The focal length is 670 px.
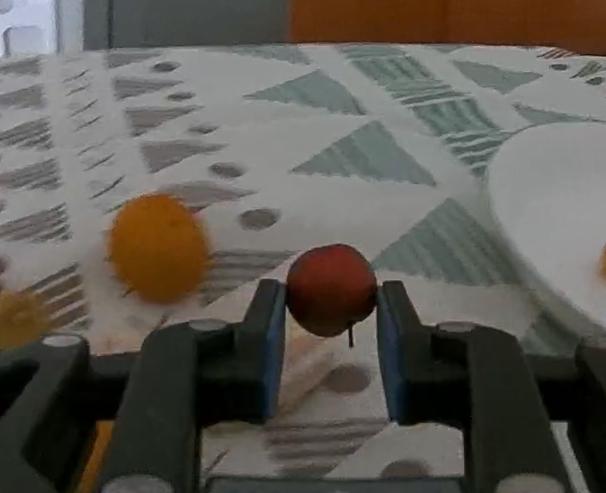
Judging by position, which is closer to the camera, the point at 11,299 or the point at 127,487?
the point at 127,487

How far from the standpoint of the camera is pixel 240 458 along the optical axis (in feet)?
0.728

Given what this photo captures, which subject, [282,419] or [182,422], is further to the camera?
[282,419]

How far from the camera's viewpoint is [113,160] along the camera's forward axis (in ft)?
1.140

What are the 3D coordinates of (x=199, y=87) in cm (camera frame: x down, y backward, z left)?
(-10.3, -42.9, 6.9)

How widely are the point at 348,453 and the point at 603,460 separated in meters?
0.155

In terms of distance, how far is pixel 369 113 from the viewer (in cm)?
42.1

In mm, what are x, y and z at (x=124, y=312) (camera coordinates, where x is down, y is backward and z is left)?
(28, -267, 73)

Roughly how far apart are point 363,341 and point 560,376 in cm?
17.4

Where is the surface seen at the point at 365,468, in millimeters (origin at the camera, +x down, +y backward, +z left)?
(78, -223, -21)

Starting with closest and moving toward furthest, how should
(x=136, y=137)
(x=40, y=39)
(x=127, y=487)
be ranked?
(x=127, y=487)
(x=136, y=137)
(x=40, y=39)

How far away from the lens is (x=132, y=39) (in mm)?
1637

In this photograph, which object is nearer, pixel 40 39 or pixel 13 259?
pixel 13 259

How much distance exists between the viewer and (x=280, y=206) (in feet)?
1.088

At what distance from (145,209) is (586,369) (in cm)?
20.4

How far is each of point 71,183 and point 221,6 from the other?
1.462 meters

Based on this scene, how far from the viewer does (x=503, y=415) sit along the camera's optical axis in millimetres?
79

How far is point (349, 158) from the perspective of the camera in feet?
1.235

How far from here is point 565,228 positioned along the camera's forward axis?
329 mm

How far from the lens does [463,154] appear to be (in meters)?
0.394

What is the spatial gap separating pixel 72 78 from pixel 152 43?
1328 mm

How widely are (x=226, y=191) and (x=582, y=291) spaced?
0.594 feet

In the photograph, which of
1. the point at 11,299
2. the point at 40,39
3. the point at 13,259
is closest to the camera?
the point at 11,299
